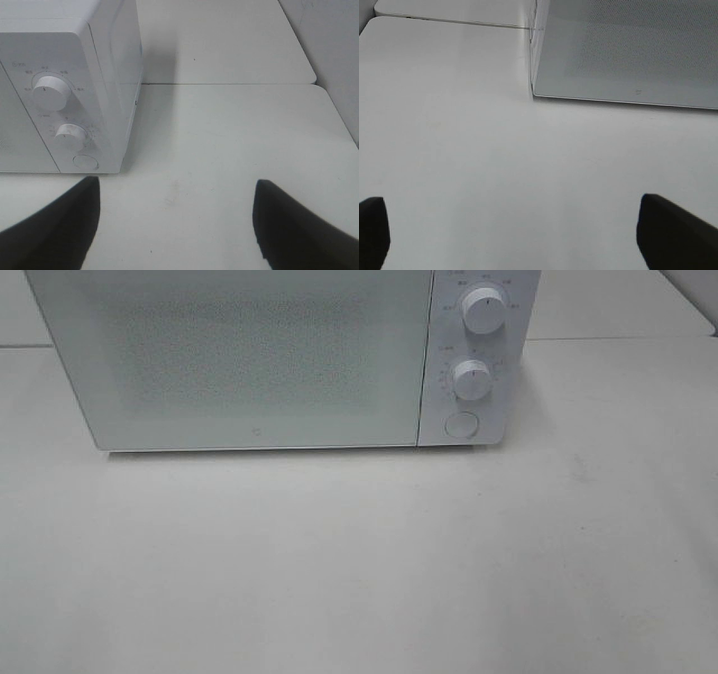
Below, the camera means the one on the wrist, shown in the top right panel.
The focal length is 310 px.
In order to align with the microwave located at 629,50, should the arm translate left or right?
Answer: right
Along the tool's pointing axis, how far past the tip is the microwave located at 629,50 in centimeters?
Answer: 37.7 cm
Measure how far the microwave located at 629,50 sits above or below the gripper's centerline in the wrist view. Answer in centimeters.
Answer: up by 2.8 cm
